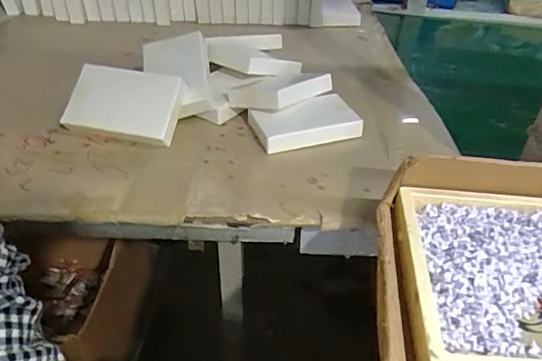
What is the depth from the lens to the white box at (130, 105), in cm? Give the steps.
Opposite edges: (72, 93), (180, 114)
Physical size across the view ~ 11.5 cm
Apparent size = sqrt((180 - 72)**2 + (114 - 93)**2) = 110 px
Focal length ~ 460 px
Distance = focal length * physical size / apparent size = 460 * 11.5 / 110 = 48.1 cm
